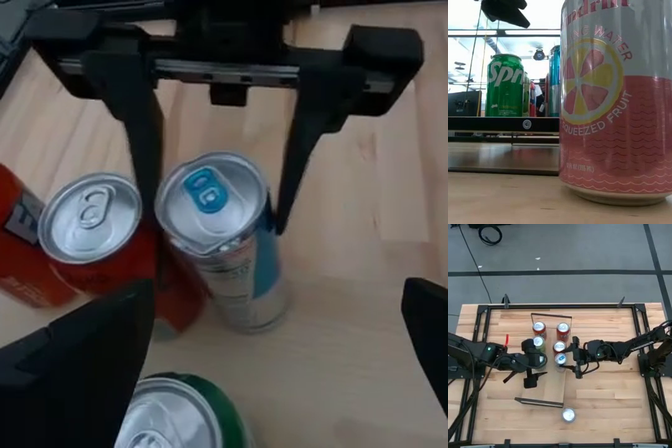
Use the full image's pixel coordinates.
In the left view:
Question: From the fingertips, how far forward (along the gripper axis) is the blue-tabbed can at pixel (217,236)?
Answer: about 65 mm

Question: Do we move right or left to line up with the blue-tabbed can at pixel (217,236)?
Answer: left

